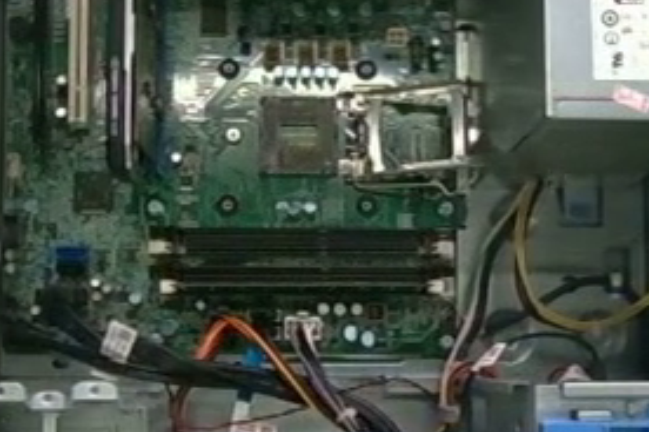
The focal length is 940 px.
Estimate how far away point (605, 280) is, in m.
0.517
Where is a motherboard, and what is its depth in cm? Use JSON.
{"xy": [231, 104], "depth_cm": 50.7}
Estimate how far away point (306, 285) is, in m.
0.494
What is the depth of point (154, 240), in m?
0.482
